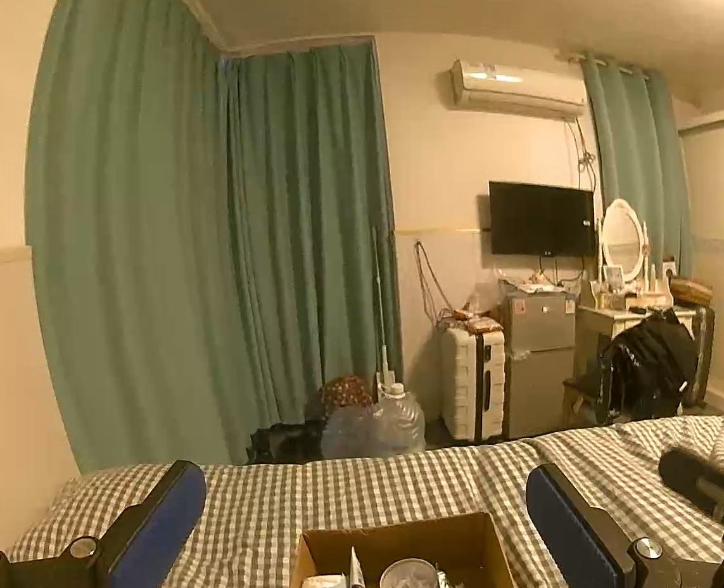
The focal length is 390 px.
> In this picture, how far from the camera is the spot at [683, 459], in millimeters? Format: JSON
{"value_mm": 96}
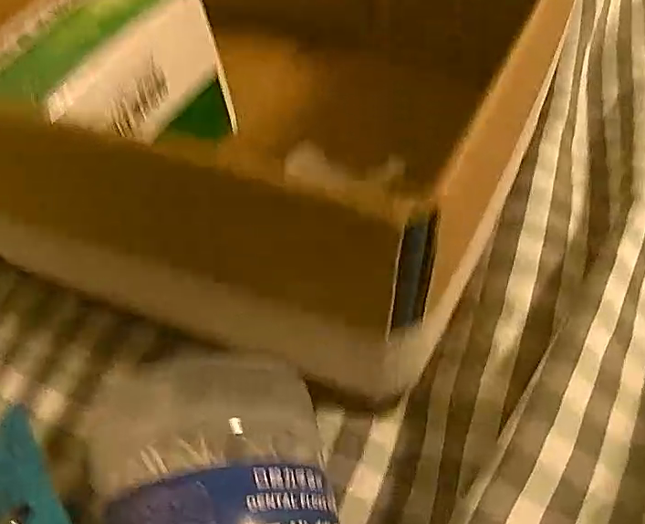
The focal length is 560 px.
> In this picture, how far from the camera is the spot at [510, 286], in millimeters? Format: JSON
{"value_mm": 186}
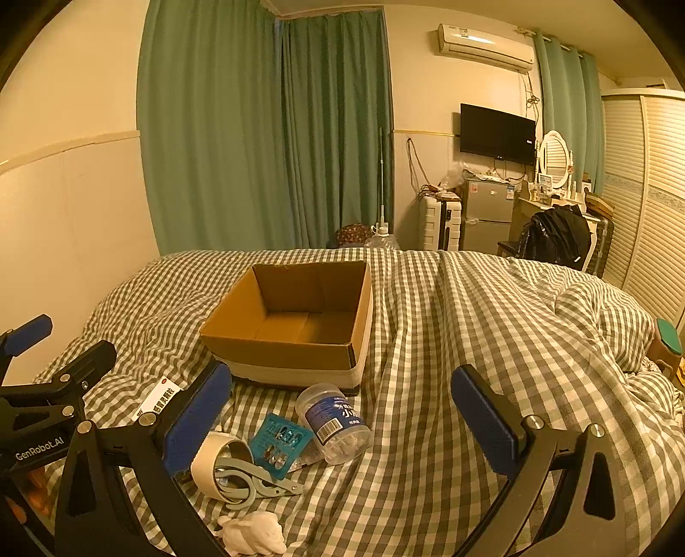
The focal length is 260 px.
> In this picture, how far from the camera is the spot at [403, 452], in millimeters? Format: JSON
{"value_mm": 240}
